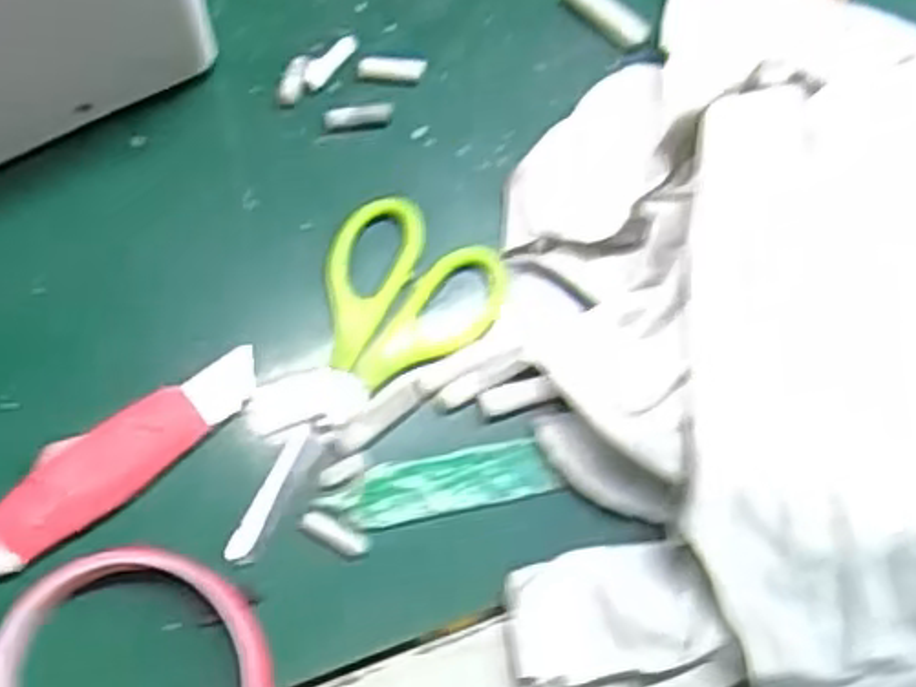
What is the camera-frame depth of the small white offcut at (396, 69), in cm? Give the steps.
Edges: (357, 68), (425, 73)
Physical size across the line of sight: about 2.4 cm
Apparent size = sqrt((425 - 357)^2 + (73 - 68)^2) = 68 px
Focal length: about 1110 px
Distance from the camera = focal length * physical size / apparent size = 1110 * 2.4 / 68 = 39.2 cm
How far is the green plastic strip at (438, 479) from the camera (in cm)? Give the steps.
Edges: (323, 507), (546, 462)
Physical size across the line of sight: about 7.4 cm
Apparent size = sqrt((546 - 323)^2 + (507 - 462)^2) = 227 px
Distance from the camera = focal length * physical size / apparent size = 1110 * 7.4 / 227 = 36.2 cm
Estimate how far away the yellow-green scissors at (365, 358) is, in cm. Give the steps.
Edges: (224, 554), (506, 281)
Physical size across the line of sight: about 13.0 cm
Apparent size = sqrt((506 - 224)^2 + (554 - 281)^2) = 392 px
Distance from the camera = focal length * physical size / apparent size = 1110 * 13.0 / 392 = 36.8 cm
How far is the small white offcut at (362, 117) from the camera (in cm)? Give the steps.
Edges: (323, 122), (393, 113)
Physical size across the line of sight: about 2.5 cm
Apparent size = sqrt((393 - 323)^2 + (122 - 113)^2) = 71 px
Distance from the camera = focal length * physical size / apparent size = 1110 * 2.5 / 71 = 39.1 cm
